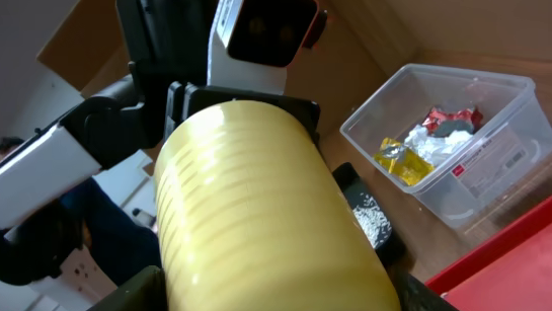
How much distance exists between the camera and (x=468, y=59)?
663mm

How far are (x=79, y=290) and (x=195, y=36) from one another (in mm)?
372

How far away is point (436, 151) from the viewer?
0.477 meters

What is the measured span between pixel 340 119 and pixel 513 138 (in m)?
0.589

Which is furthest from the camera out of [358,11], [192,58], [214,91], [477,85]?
[358,11]

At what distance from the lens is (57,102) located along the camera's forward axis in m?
2.208

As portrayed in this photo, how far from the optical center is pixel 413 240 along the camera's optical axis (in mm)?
455

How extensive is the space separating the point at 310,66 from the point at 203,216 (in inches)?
33.40

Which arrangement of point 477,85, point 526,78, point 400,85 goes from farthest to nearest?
point 400,85
point 477,85
point 526,78

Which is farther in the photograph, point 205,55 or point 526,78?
point 526,78

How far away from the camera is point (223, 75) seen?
182mm

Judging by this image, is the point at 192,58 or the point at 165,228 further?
the point at 192,58

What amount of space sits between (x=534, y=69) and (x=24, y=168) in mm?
677

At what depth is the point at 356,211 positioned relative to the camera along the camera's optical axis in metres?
0.597

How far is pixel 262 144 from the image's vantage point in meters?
0.108

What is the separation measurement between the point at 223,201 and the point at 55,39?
102.1 centimetres

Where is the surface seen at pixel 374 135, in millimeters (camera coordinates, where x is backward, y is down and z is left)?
(-667, -41, -199)

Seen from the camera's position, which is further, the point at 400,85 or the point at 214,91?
the point at 400,85

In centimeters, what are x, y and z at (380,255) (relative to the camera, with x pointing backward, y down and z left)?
(-44.7, 13.8, -14.3)

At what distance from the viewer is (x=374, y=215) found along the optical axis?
548 millimetres

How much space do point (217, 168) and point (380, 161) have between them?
18.89 inches

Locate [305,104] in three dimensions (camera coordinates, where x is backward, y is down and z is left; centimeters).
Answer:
(-21.1, -3.2, -1.9)

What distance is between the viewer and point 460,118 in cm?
49.9
